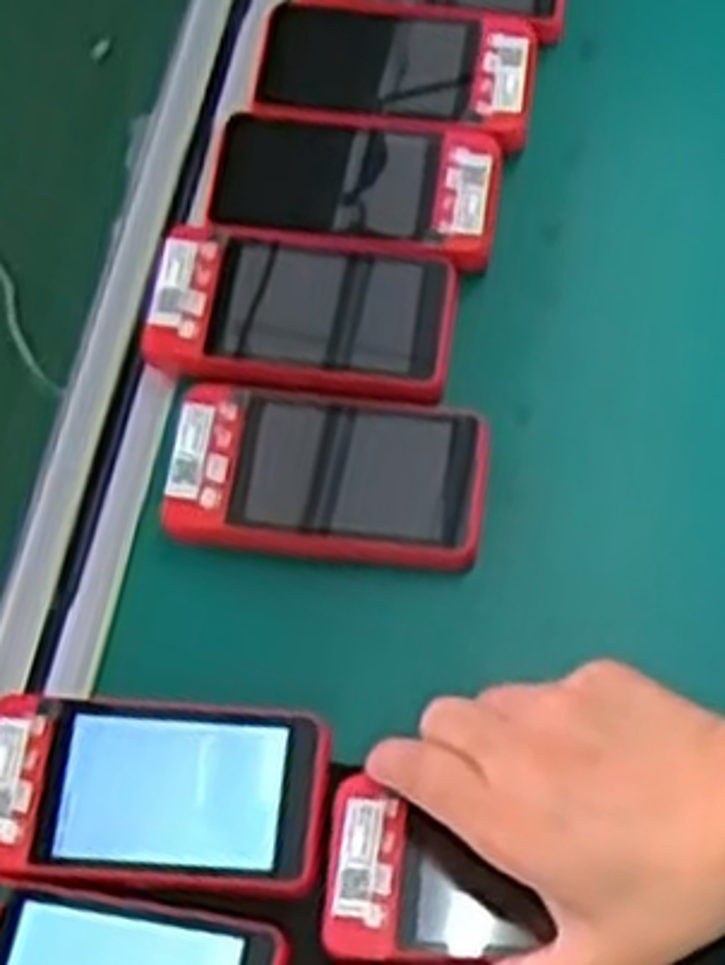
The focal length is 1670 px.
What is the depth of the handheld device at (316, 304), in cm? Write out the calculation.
Edge pixels: (147, 297), (451, 338)
True size ≈ 12.5 cm
Apparent size = sqrt((451 - 147)^2 + (338 - 297)^2) = 307 px
Depth = focal length * true size / apparent size = 1670 * 12.5 / 307 = 68.0 cm
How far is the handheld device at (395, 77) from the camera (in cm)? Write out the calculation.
Edge pixels: (263, 42), (534, 91)
True size ≈ 12.1 cm
Apparent size = sqrt((534 - 263)^2 + (91 - 42)^2) = 275 px
Depth = focal length * true size / apparent size = 1670 * 12.1 / 275 = 73.5 cm
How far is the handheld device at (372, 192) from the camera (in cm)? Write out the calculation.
Edge pixels: (216, 157), (498, 210)
True size ≈ 12.2 cm
Apparent size = sqrt((498 - 216)^2 + (210 - 157)^2) = 287 px
Depth = focal length * true size / apparent size = 1670 * 12.2 / 287 = 71.0 cm
